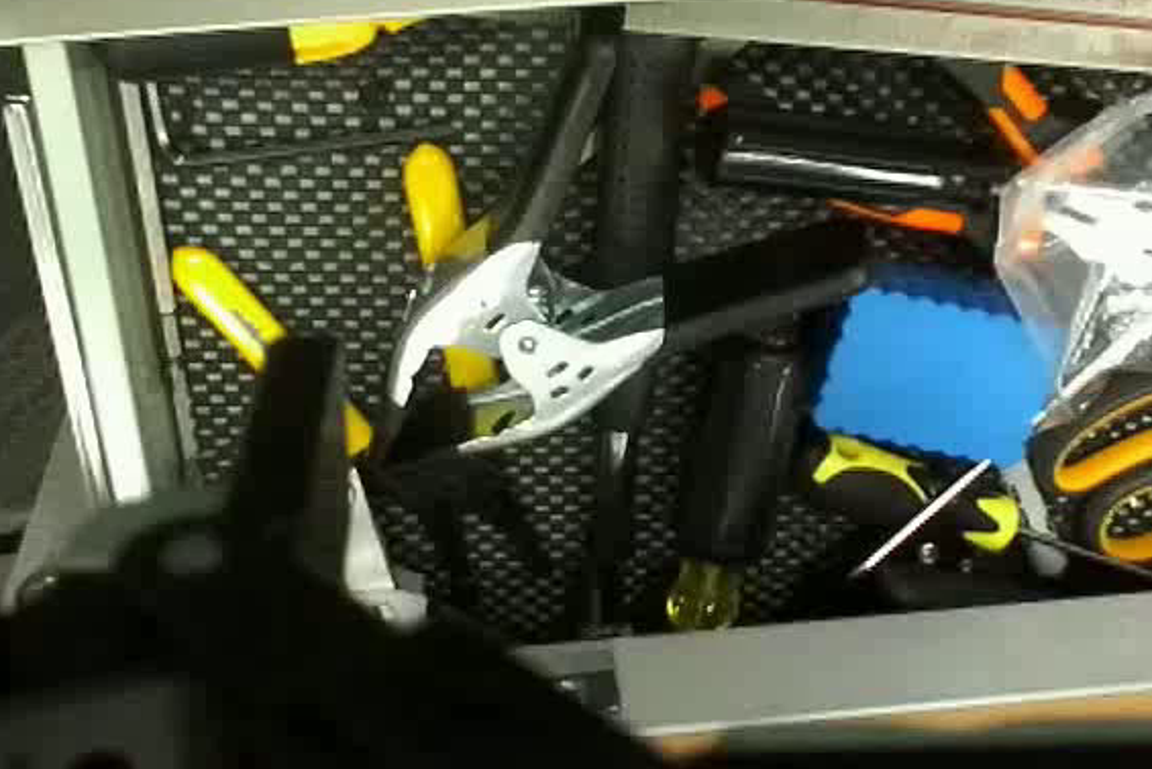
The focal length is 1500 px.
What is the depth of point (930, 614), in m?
0.486
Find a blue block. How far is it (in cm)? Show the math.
Pixel: (934, 372)
Opposite edges: (836, 338), (1048, 390)
Span in the image = √((1048 − 836)² + (390 − 338)²) = 218 px
True span ≈ 6.6 cm
Depth = focal length × true span ÷ span in the image = 1500 × 6.6 ÷ 218 = 45.4 cm
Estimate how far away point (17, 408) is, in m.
1.339
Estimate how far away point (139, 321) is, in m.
0.414
